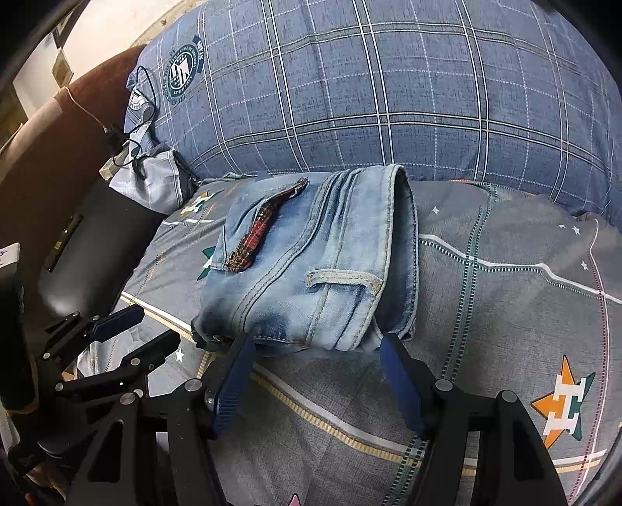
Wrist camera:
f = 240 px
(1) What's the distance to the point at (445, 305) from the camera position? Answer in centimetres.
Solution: about 20.1 centimetres
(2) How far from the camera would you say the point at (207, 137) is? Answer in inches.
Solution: about 15.9 inches
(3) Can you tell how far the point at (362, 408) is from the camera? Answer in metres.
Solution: about 0.175 metres
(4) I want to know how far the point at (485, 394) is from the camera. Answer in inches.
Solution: about 5.8 inches
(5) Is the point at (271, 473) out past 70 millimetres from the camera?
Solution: yes
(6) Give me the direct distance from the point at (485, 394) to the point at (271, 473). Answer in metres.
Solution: about 0.206 metres
